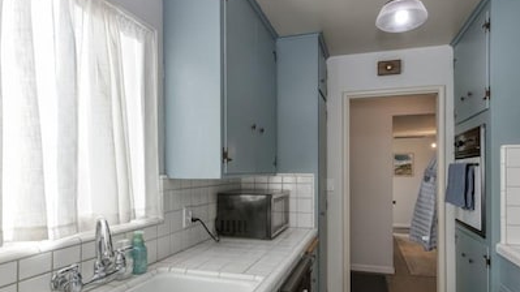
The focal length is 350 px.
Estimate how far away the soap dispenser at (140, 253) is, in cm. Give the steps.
Edges: (137, 231), (140, 274)
Physical size: about 18.2 cm
Size in pixels = sqrt((140 - 137)^2 + (274 - 231)^2) = 43 px
Distance from the camera = focal length * physical size / size in pixels = 350 * 18.2 / 43 = 148.1 cm
